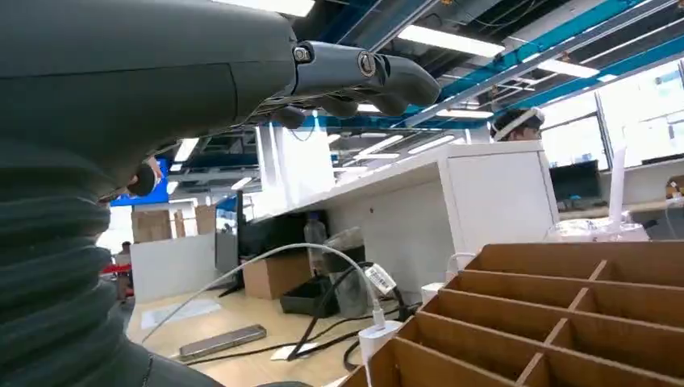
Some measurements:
Which object lies further away from the lens, pixel (649, 317) or pixel (572, 273)? -> Pixel (572, 273) is the more distant one.
Give me the depth of pixel (413, 334). -> It's about 23.6 cm away.
please estimate depth for pixel (446, 312) -> It's 24.3 cm away.
How far is pixel (446, 312) from pixel (649, 317)? -> That's roughly 11.1 cm.
Find the real distance, not the image one, between pixel (666, 253) and pixel (599, 249). -> Estimated: 2.9 cm.
